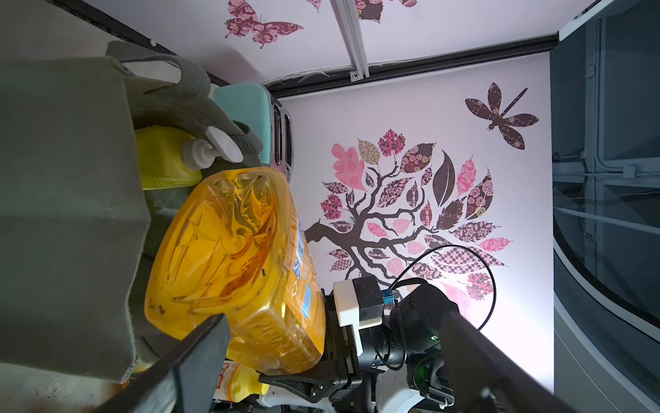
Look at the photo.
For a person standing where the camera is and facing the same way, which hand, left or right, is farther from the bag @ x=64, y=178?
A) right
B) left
A
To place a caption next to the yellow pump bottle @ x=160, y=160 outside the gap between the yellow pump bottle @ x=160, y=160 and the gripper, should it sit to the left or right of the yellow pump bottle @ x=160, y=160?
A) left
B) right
A
